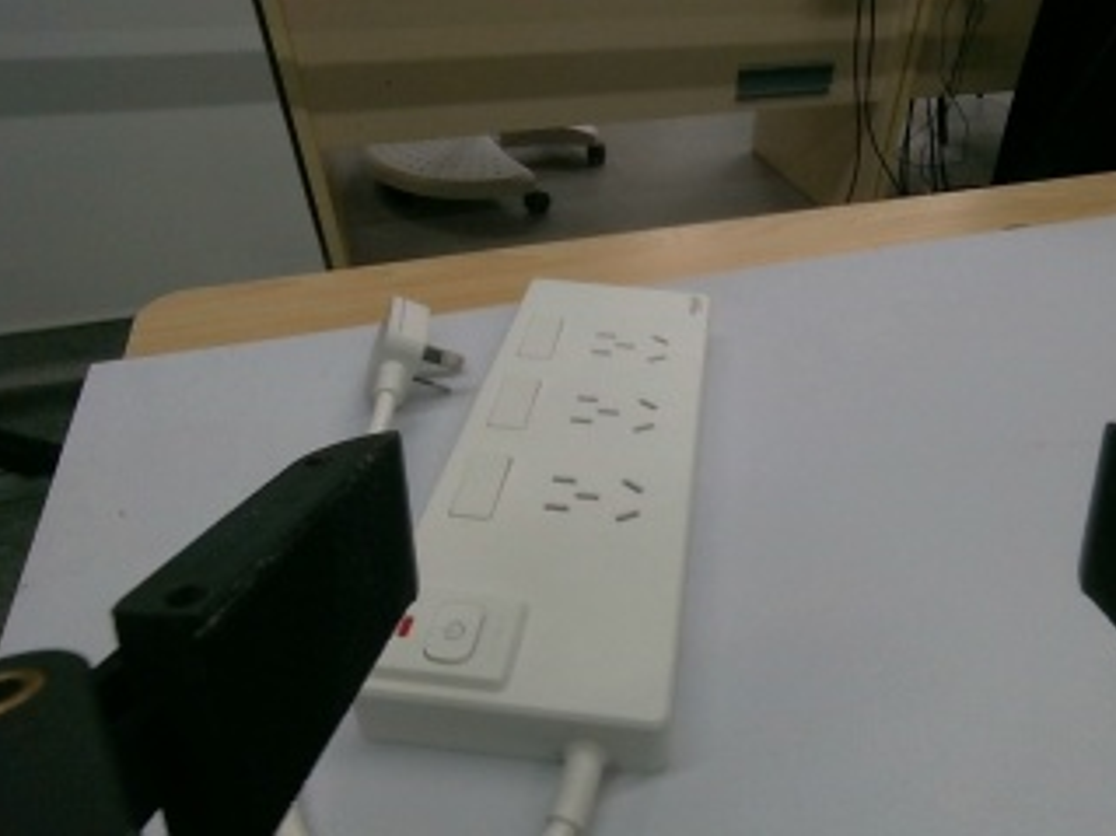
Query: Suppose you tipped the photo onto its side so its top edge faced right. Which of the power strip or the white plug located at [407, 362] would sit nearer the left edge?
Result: the power strip
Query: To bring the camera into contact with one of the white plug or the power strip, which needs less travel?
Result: the power strip
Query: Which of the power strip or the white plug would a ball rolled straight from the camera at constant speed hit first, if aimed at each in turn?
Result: the power strip
